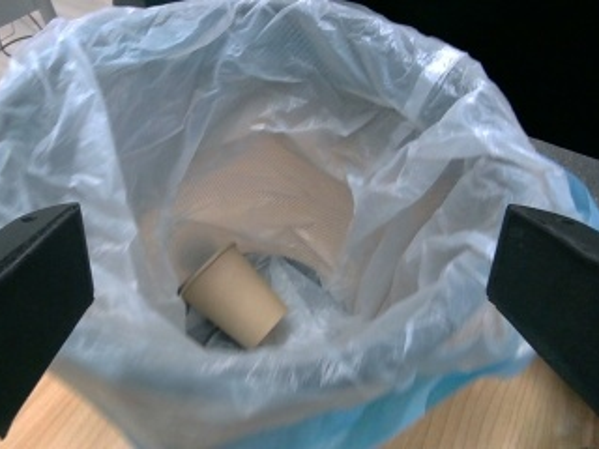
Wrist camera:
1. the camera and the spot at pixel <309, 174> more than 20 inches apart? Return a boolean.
false
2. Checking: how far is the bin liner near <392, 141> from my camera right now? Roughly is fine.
10 inches
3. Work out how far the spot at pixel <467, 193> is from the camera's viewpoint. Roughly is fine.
7 inches
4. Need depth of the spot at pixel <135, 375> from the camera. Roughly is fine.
4 inches
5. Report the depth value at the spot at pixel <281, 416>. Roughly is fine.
4 inches
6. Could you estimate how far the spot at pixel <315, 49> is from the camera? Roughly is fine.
10 inches
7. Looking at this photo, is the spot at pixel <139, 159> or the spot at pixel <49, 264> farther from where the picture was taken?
the spot at pixel <139, 159>
